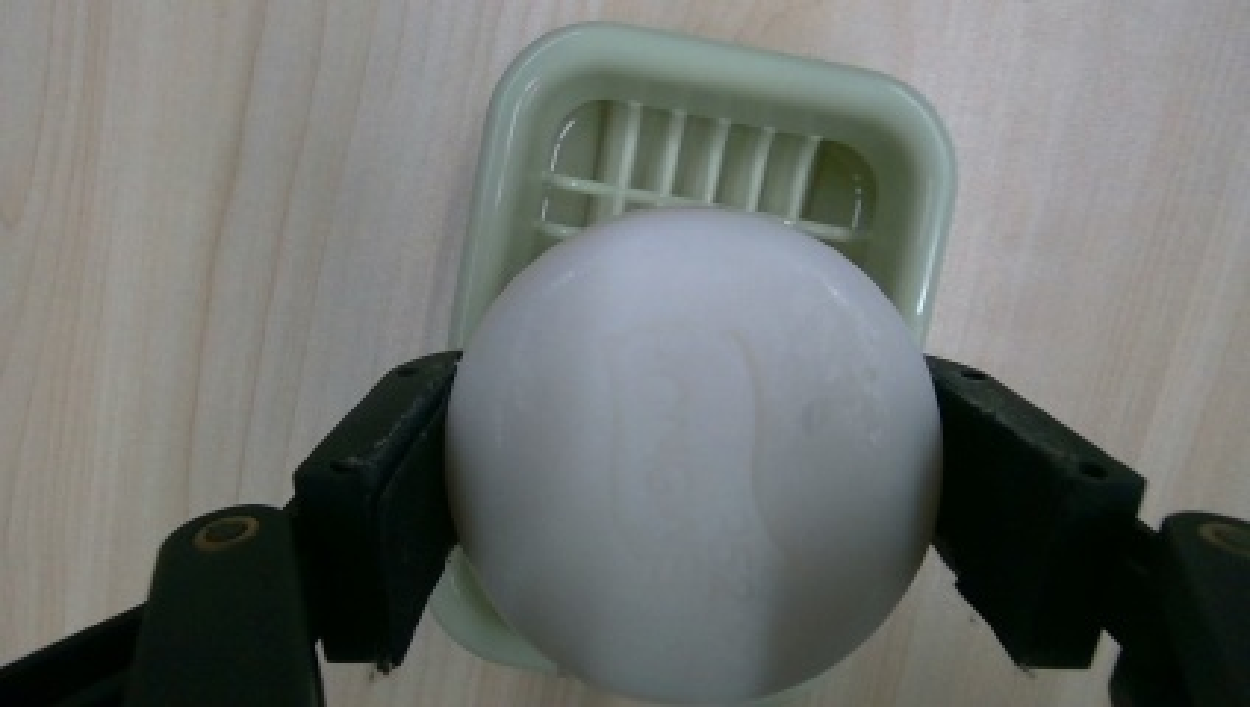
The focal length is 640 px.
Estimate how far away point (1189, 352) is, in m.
0.14
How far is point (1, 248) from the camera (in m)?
0.15
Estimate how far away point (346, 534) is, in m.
0.07
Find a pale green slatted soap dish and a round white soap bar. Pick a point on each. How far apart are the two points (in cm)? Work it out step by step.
Pale green slatted soap dish: at (868, 134), depth ≈ 11.5 cm
Round white soap bar: at (694, 449), depth ≈ 7.3 cm
Offset across the image ≈ 6.2 cm
Depth offset = 11.5 - 7.3 = 4.2 cm
Distance = sqrt(offset across the image^2 + depth offset^2) = sqrt(6.2^2 + 4.2^2) = 7.5 cm
